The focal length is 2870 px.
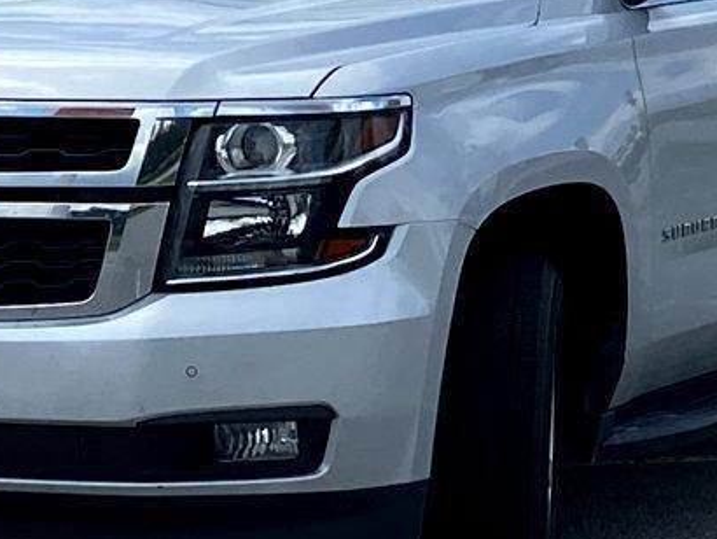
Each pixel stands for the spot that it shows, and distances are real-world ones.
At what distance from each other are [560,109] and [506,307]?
1.73ft

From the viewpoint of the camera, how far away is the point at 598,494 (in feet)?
25.9

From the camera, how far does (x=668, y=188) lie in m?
6.60

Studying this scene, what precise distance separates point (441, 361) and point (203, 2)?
1002mm

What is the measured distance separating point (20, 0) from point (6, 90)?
2.74 feet

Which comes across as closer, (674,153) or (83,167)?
(83,167)

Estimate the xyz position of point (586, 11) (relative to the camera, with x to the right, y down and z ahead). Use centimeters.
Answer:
(51, -58, 645)

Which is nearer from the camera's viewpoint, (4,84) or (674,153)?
(4,84)

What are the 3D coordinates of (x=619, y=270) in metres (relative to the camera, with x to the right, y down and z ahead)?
(0.59, 0.00, 6.45)

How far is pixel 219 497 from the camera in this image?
18.2 ft

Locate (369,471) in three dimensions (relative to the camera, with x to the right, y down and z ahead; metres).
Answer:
(0.02, 0.39, 5.59)

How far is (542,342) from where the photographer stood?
592 centimetres

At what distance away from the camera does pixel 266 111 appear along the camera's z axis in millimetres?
5481

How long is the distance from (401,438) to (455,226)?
17.0 inches

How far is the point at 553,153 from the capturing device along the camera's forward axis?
607cm

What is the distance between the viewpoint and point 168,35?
224 inches

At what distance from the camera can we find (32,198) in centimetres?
547

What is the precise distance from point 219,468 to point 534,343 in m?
0.76

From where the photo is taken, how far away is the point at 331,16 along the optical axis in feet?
19.4

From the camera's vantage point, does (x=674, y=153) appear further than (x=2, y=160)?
Yes

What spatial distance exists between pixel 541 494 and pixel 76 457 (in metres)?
1.03
